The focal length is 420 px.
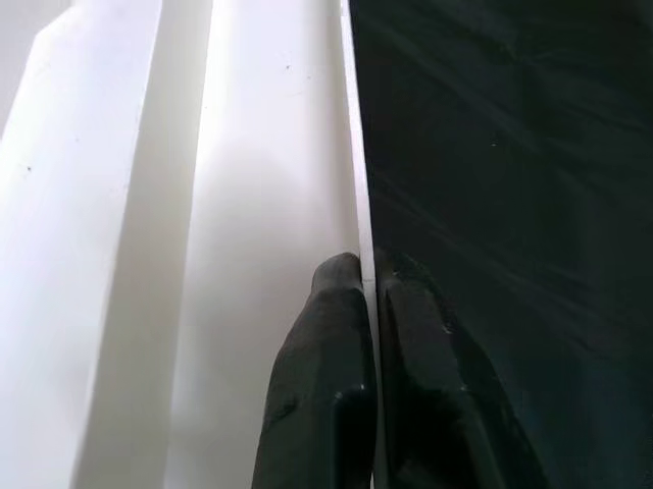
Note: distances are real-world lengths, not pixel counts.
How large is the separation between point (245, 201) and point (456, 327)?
0.369 ft

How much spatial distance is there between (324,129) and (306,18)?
6.2 centimetres

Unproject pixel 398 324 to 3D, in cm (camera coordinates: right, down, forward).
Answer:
(1.1, 1.3, 6.7)

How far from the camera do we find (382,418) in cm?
6.8

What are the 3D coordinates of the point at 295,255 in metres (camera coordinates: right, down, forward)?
(-0.012, 0.004, 0.141)

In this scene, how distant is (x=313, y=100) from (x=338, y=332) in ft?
0.41

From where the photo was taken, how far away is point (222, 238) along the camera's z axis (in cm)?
15.4

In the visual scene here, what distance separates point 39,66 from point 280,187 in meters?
0.18

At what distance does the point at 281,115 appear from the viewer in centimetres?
17.3

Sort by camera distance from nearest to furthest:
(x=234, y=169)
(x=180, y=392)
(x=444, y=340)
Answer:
1. (x=444, y=340)
2. (x=180, y=392)
3. (x=234, y=169)

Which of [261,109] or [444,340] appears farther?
[261,109]

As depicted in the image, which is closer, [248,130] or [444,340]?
[444,340]

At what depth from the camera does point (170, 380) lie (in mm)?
129

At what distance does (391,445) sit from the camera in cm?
6.6

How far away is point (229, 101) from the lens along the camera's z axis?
7.29 inches

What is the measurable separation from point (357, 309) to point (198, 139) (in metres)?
0.14

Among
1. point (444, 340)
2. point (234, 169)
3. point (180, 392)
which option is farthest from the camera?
point (234, 169)

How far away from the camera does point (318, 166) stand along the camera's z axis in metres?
0.15

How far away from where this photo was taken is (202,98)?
0.622 ft

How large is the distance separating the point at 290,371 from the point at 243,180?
0.12 meters

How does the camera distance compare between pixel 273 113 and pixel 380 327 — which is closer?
pixel 380 327

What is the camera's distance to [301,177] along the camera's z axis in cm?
15.5

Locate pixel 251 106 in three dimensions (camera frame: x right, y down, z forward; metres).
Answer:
(-0.034, -0.059, 0.181)
